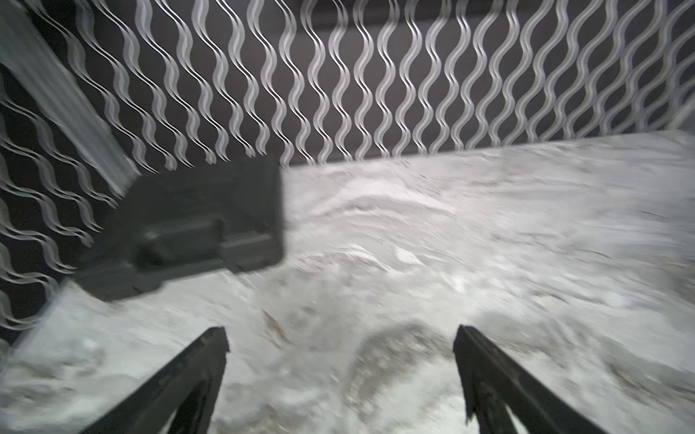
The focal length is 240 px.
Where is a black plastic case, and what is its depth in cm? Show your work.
Location: (194, 220)
Endpoints: (94, 245), (281, 204)
Size in the image = sqrt((281 - 94)**2 + (245 - 204)**2) = 191 px
Actual size ~ 24.7 cm
Depth = focal length * actual size / size in the image = 240 * 24.7 / 191 = 31.0 cm
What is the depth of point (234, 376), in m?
0.250
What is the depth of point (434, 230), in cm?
36.5
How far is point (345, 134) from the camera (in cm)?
47.3
